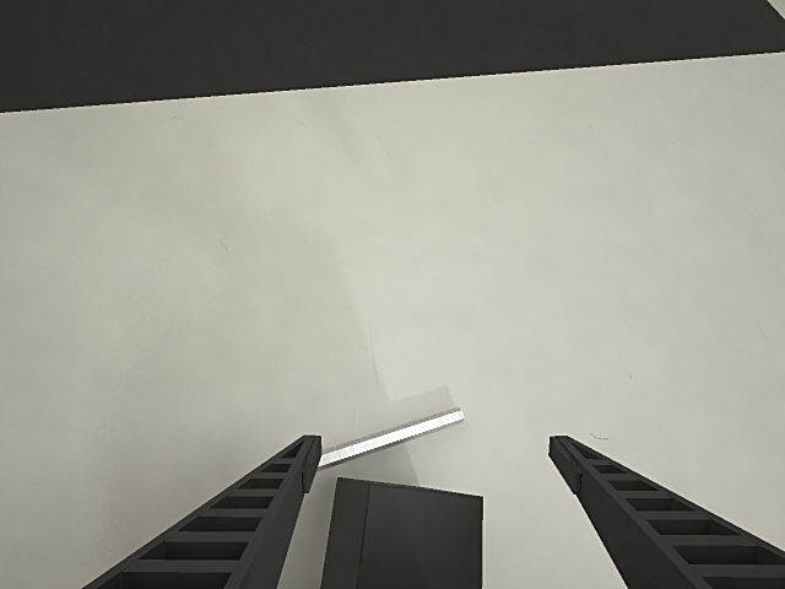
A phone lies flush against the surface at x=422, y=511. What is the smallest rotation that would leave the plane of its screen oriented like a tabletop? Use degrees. ~0 deg
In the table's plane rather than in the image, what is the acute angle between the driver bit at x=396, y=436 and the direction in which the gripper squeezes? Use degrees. ~17 deg
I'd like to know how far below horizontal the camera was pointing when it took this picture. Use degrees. ~62 deg
